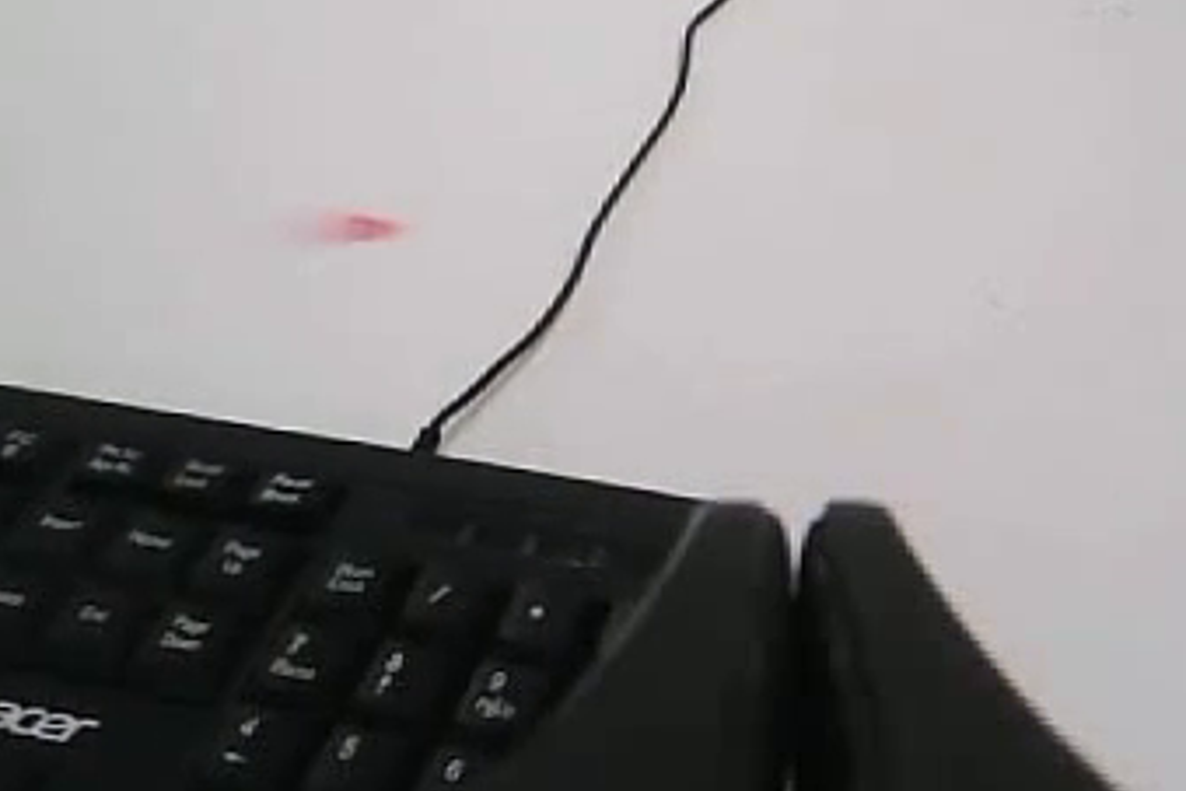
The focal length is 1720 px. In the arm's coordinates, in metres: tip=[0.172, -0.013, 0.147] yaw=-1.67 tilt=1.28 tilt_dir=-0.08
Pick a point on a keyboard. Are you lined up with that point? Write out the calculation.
Keyboard: pixel (85, 722)
Where the gripper would land if lowered vertically: below the picture
Offset right in the picture ~ -0.119 m
Offset up in the picture ~ 0.108 m
Picture right, in the arm's axes = (cos(yaw), sin(yaw)) = (cos(-1.67), sin(-1.67)) = (-0.099, -0.995)
Picture up, in the arm's axes = (-sin(yaw), cos(yaw)) = (0.995, -0.099)
Move = offset right * picture right + offset up * picture up = -0.119 * (-0.099, -0.995) + 0.108 * (0.995, -0.099) = (0.119, 0.108) m
Target = tip + move = (0.172, -0.013) + (0.119, 0.108) = (0.291, 0.095) m
Distance to move = sqrt(0.119**2 + 0.108**2) = 0.161 m
Lined up (within 0.02 m)? 0.161 >= 0.02, so no
